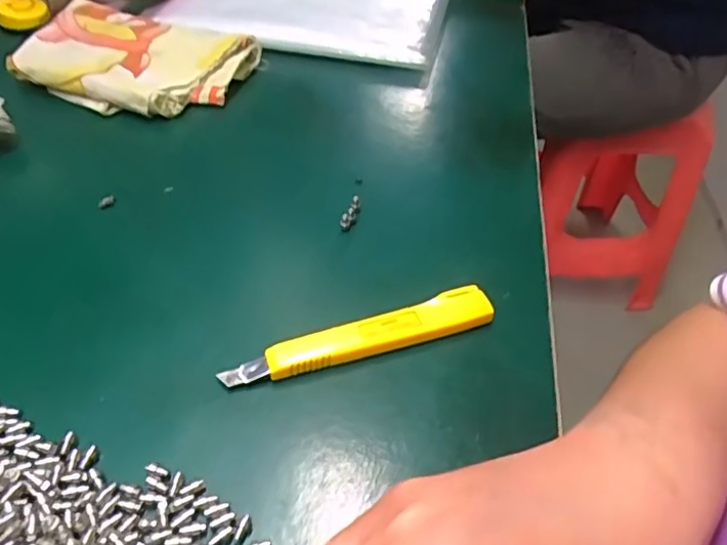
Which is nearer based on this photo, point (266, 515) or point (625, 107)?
point (266, 515)

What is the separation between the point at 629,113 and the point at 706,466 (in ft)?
2.91

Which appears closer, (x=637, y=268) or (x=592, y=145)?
(x=592, y=145)

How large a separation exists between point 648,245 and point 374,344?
1.09 metres

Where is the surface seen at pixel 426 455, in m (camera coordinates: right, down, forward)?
(0.027, 0.078, 0.252)

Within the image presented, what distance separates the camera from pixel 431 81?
0.47m

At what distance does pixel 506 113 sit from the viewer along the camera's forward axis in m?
0.46

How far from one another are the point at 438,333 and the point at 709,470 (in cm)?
12.8

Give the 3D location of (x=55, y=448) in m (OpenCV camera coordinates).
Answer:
(-0.129, 0.074, 0.248)

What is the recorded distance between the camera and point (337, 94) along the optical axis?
1.550 ft

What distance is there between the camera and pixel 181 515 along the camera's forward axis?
0.23m

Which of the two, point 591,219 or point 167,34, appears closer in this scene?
point 167,34

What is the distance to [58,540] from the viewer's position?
0.22 meters

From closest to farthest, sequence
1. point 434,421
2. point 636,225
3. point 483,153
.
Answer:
point 434,421 < point 483,153 < point 636,225

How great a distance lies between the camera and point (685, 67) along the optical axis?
913 millimetres

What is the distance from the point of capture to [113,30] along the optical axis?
0.47 metres

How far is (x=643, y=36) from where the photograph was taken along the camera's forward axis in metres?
0.96

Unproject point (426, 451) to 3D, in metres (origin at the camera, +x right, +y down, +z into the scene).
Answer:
(0.027, 0.077, 0.254)

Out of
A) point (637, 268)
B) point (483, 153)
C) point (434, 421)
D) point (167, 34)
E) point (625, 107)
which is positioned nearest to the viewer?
point (434, 421)

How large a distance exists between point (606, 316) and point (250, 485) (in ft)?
3.86

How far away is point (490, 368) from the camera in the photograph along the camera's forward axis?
281 mm

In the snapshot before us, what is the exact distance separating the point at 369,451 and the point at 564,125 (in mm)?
833

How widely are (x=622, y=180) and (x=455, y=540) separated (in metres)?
1.46
